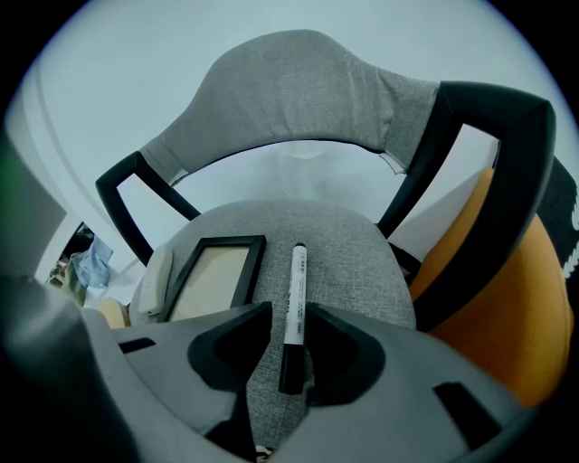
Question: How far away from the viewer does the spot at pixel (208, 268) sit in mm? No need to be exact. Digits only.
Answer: 166

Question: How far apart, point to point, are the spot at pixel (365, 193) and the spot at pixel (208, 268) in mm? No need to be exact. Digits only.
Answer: 610

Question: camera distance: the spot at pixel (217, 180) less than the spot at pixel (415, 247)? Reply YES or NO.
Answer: NO

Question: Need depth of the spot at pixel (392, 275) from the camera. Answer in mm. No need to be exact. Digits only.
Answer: 130

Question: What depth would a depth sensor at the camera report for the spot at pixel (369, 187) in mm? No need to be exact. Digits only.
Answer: 510

